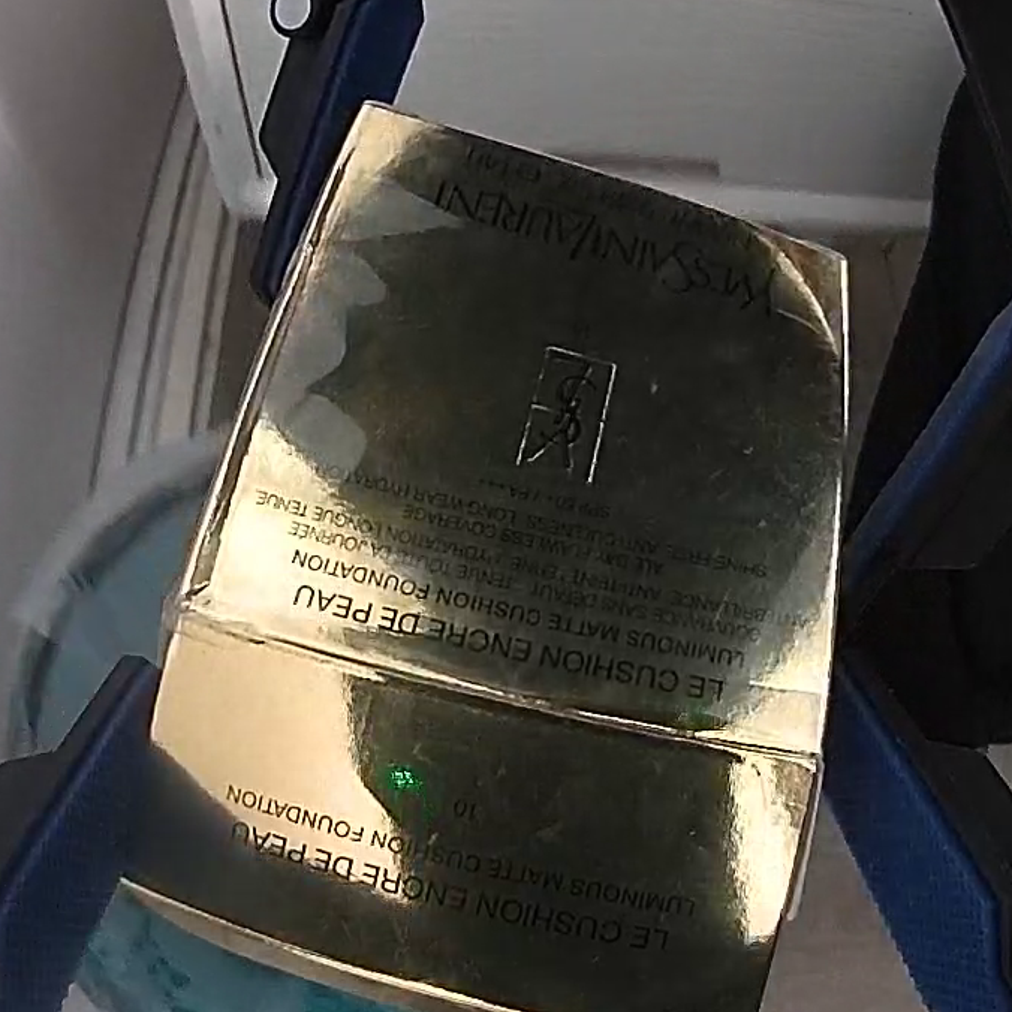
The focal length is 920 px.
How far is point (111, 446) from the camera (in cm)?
54.3
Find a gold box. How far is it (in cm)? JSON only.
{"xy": [491, 707], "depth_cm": 9.4}
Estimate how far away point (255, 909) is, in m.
0.087
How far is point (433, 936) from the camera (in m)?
0.087
